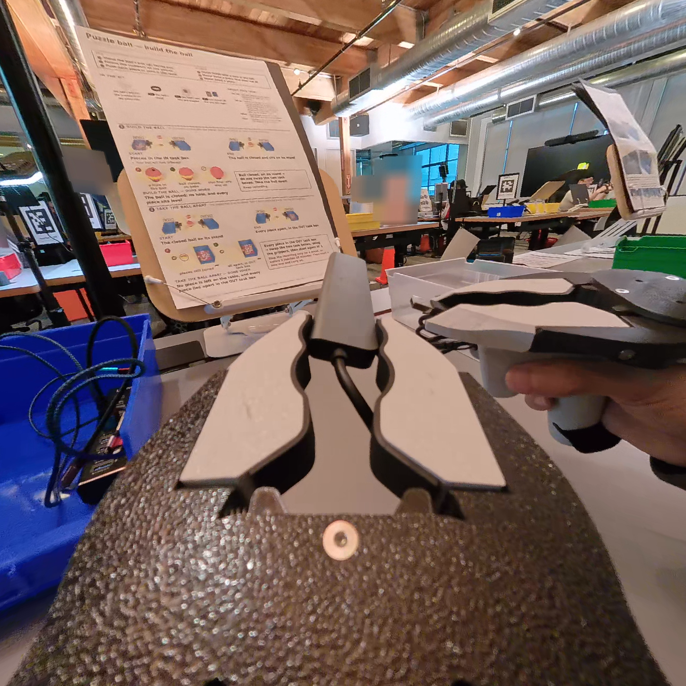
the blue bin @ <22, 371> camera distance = 35.0 cm
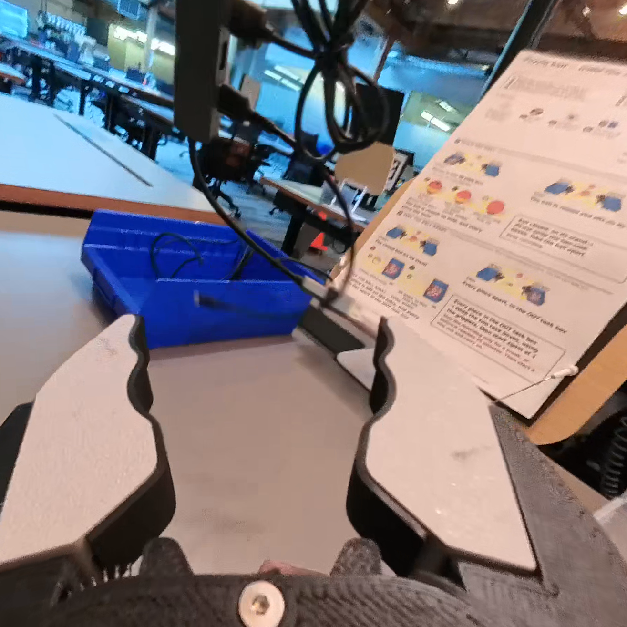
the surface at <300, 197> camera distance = 226.5 cm
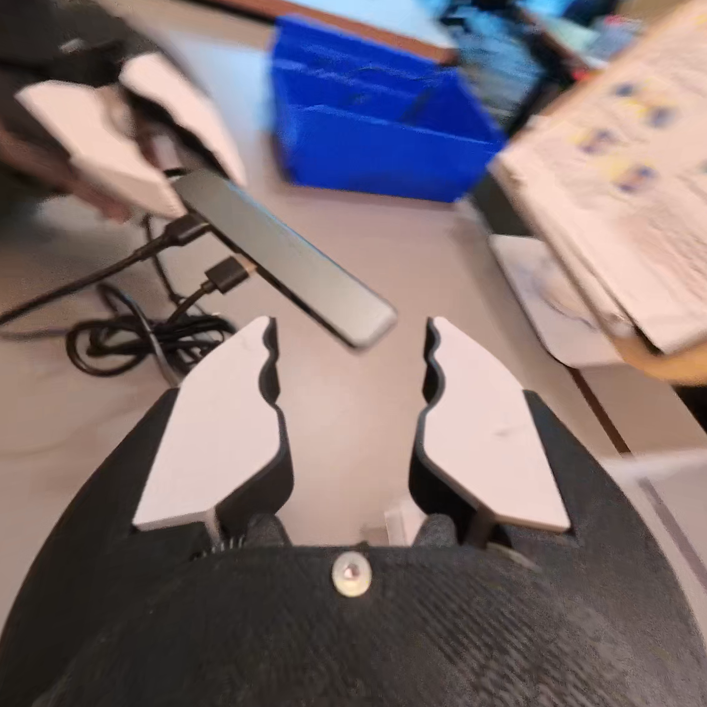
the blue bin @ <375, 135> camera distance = 37.8 cm
